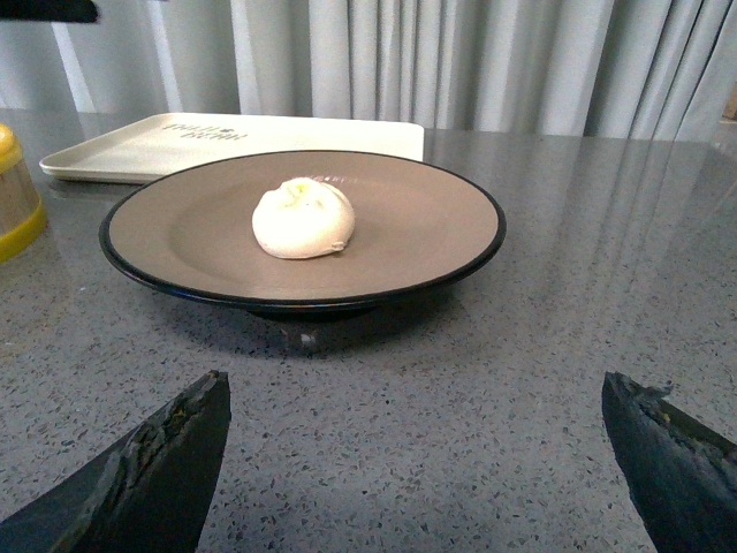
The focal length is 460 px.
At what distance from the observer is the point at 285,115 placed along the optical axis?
2.323 ft

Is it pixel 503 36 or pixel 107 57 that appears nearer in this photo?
pixel 503 36

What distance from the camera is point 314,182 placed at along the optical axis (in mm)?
261

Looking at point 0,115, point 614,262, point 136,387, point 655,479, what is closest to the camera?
point 655,479

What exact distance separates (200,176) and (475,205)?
0.186 meters

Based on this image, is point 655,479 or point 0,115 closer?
point 655,479

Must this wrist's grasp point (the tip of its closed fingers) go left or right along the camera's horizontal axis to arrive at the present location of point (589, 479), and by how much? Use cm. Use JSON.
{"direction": "right", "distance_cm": 7.3}

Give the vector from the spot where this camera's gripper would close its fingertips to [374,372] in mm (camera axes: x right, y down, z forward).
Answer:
(-5, 20, 116)

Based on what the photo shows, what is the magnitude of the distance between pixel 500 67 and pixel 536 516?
0.617 meters

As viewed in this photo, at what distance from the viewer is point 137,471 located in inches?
2.63

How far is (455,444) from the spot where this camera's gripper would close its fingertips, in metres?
0.095

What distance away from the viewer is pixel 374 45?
0.627m

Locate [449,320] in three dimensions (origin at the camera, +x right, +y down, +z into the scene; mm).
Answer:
(45, 21, 254)

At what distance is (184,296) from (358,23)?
55.9cm

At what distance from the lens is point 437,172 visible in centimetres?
32.6

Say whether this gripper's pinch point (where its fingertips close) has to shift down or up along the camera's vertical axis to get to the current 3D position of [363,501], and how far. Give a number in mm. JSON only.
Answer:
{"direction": "down", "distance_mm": 54}

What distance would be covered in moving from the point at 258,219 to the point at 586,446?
7.80 inches

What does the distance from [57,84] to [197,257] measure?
28.11 inches

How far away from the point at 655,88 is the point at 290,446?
680mm

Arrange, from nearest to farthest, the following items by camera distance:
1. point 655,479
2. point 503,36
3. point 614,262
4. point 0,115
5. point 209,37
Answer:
1. point 655,479
2. point 614,262
3. point 503,36
4. point 209,37
5. point 0,115

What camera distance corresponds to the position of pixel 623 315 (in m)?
0.263

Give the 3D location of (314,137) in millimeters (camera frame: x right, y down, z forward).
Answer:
(-71, -191, 605)

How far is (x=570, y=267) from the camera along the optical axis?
31.2cm

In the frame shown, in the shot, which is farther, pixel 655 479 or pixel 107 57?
pixel 107 57

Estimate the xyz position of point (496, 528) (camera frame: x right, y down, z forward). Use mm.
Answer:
(43, 82, 152)

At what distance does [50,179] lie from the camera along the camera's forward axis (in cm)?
45.8

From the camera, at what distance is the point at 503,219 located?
255 mm
